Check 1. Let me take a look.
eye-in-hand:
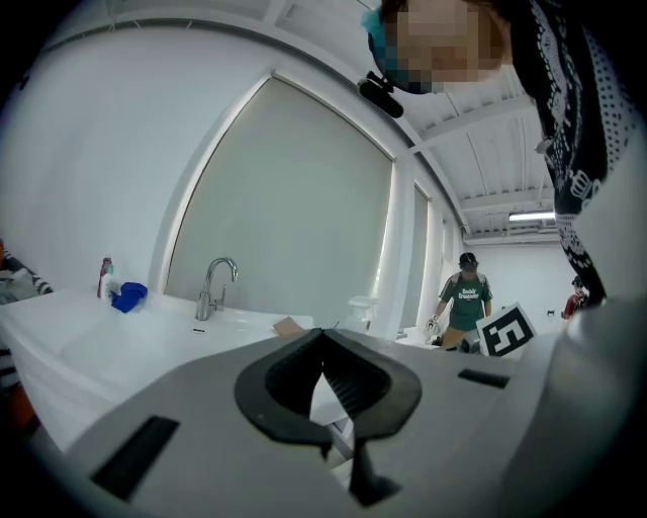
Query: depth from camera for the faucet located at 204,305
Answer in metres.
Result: 0.46
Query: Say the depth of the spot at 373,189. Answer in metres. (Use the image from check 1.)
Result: 1.36
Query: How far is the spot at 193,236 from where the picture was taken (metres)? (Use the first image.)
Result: 0.62
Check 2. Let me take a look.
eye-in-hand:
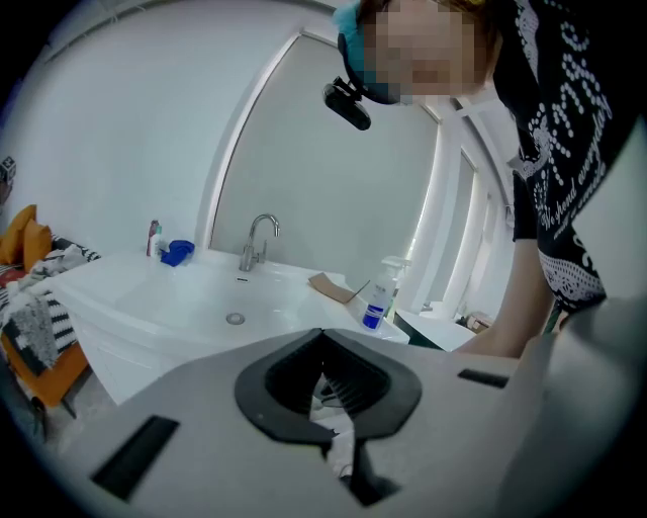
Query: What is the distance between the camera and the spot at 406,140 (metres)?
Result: 0.99
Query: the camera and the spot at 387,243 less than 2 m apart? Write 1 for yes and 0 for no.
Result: 1
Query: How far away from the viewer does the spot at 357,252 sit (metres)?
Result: 1.08
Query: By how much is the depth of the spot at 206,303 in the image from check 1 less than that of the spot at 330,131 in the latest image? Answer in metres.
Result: 0.32
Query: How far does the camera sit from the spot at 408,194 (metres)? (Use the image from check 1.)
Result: 1.43
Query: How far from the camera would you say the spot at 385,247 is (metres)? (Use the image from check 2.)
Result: 1.17
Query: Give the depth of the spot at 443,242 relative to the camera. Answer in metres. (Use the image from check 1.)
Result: 2.47
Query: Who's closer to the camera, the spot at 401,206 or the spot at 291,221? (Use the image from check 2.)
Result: spot at 291,221
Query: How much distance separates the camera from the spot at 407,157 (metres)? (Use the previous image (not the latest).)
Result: 1.49
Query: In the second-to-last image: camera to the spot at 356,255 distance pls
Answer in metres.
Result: 1.23
